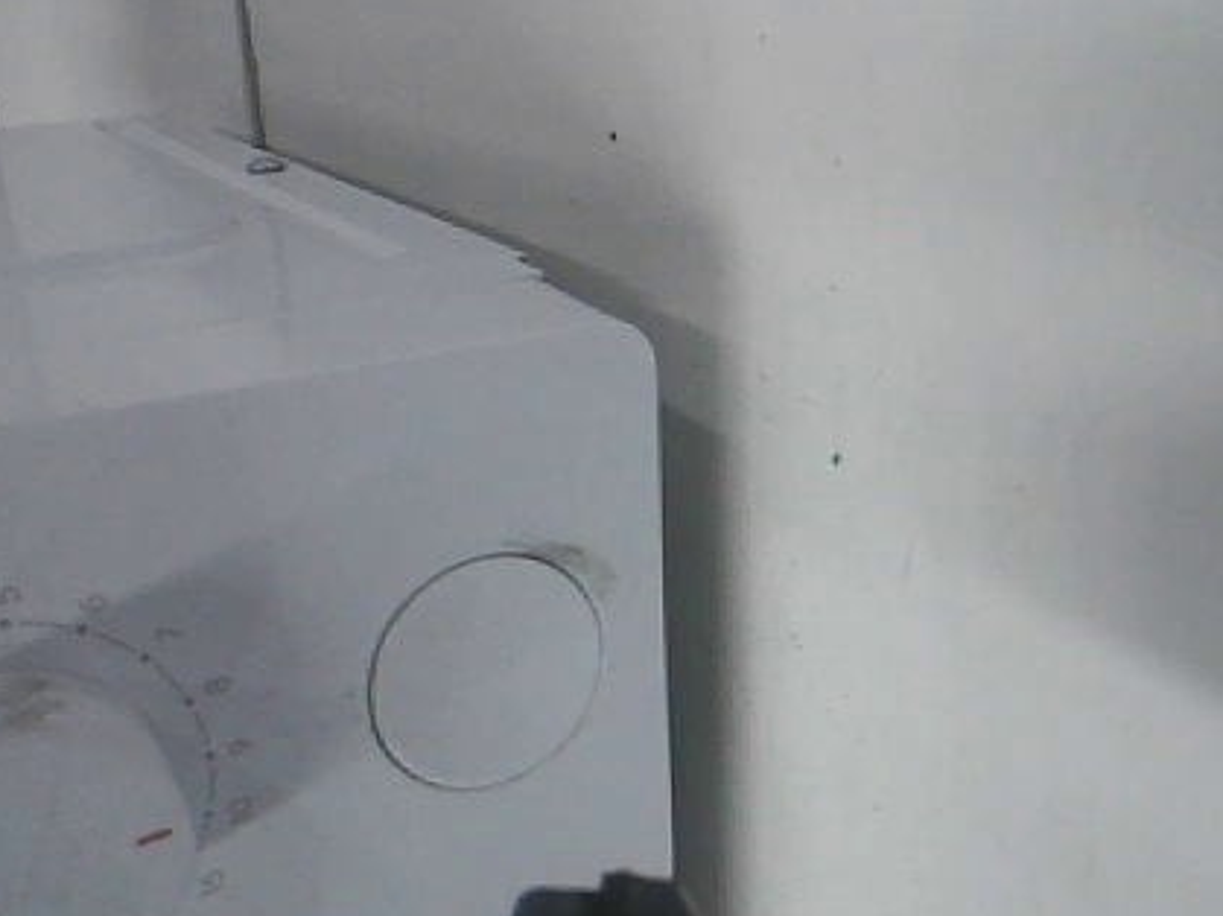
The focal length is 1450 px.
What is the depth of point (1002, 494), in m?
0.168
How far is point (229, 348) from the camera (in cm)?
19.4
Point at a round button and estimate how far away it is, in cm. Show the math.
Position in the image: (485, 672)
Opposite edges: (399, 760), (574, 585)
Size in the image = sqrt((574 - 399)**2 + (760 - 585)**2) = 247 px
True size ~ 3.5 cm
Depth = focal length * true size / size in the image = 1450 * 3.5 / 247 = 20.5 cm
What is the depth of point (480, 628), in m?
0.202
